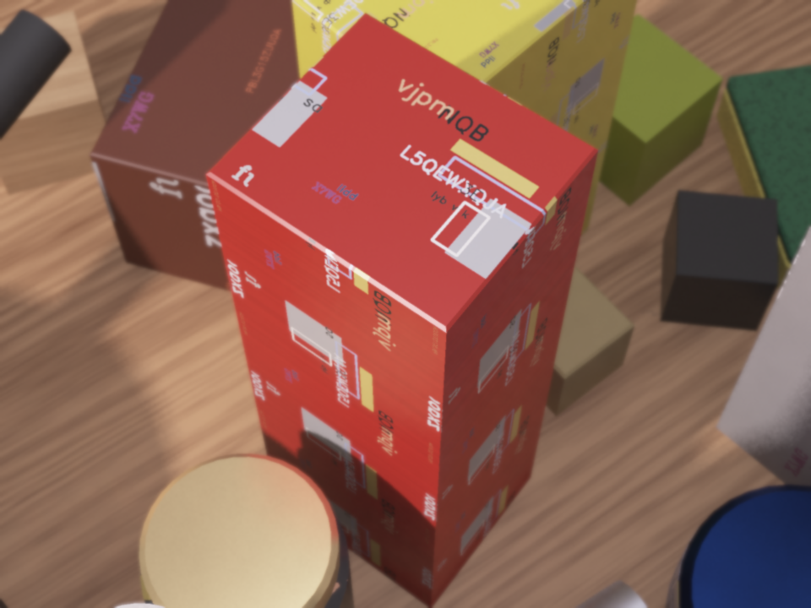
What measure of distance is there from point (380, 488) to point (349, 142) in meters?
0.134

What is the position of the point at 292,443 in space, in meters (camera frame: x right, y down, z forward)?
(-0.037, 0.046, 0.464)

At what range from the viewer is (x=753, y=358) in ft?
1.603

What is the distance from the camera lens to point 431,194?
13.36 inches

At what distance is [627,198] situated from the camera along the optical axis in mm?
588

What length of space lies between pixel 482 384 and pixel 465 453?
0.037 metres

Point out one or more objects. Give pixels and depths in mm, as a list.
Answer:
- cube (719, 260): 534 mm
- box (402, 292): 326 mm

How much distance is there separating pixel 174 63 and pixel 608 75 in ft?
0.529

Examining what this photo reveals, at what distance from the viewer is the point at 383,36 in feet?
1.189

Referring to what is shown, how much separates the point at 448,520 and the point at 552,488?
0.315ft

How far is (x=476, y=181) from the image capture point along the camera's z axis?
1.119 ft

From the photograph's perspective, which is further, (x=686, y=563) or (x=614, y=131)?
(x=614, y=131)

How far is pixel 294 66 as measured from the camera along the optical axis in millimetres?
529

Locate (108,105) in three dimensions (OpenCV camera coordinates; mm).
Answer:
(-128, -86, 616)

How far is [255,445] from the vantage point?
0.539 metres

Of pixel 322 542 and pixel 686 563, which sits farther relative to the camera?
pixel 686 563

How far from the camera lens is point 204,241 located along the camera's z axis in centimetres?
54.1
